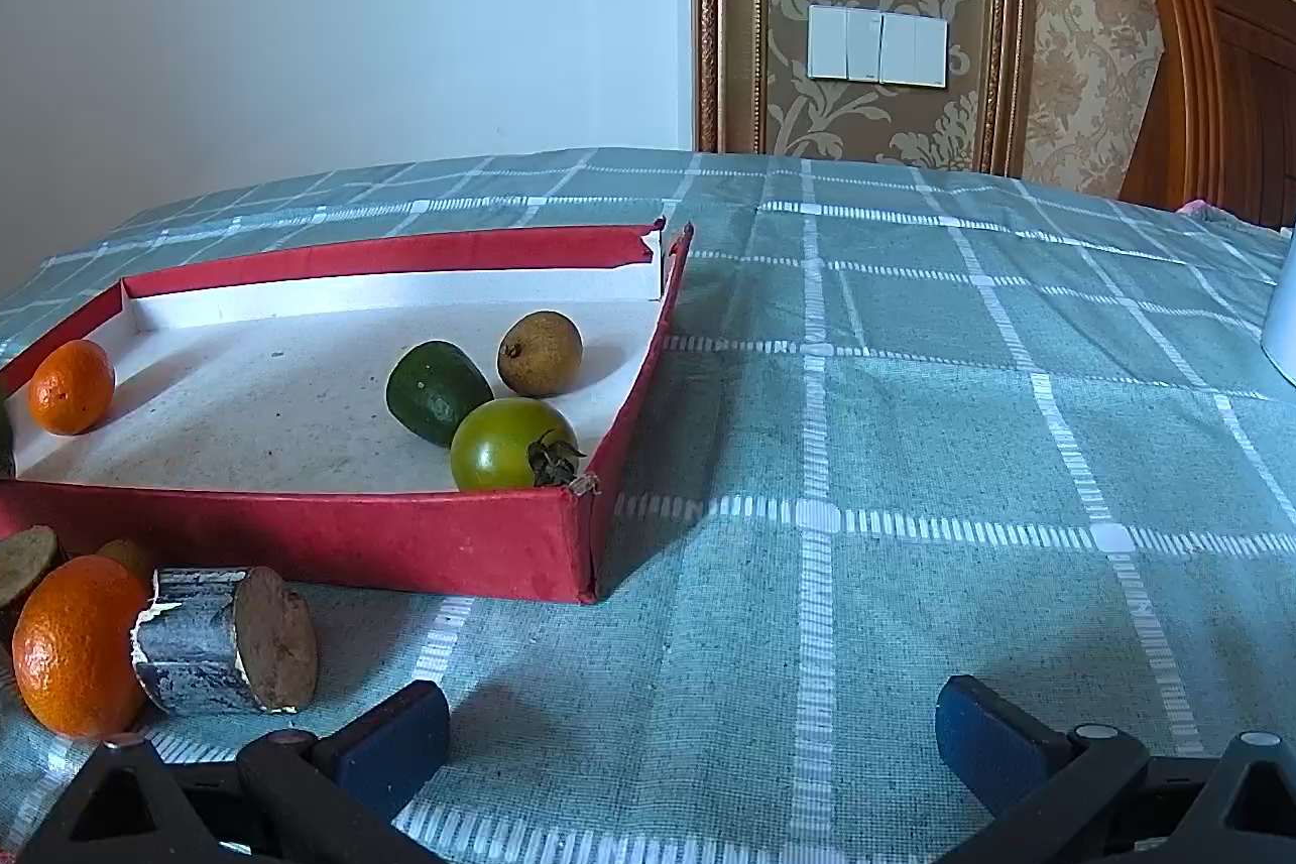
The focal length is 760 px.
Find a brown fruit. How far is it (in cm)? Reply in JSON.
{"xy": [542, 348], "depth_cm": 24.4}
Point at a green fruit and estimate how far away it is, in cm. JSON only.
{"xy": [436, 384], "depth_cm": 22.1}
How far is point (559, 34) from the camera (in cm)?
75.8
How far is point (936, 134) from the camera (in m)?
0.812
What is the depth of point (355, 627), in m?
0.175
